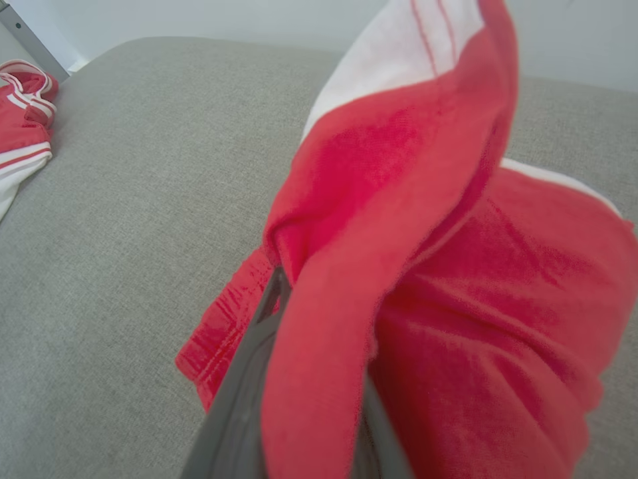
* **range to the surface at (577, 88) (centimetres):** 22.8
* **the surface at (581, 74) camera depth (centimetres):** 35.5
* **the surface at (115, 148) camera distance (centimetres):** 29.3
* **range to the surface at (219, 240) (centimetres):** 20.5
* **nearest pick (the surface at (184, 20), the surface at (173, 231)):** surface at (173, 231)
